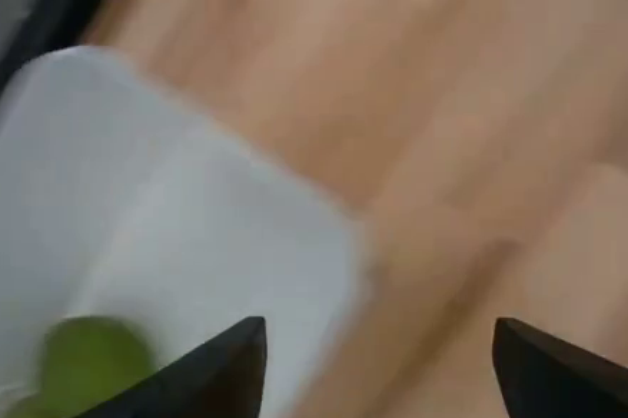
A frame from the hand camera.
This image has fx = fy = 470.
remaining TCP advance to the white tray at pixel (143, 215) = 0.133 m
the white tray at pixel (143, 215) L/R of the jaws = Left
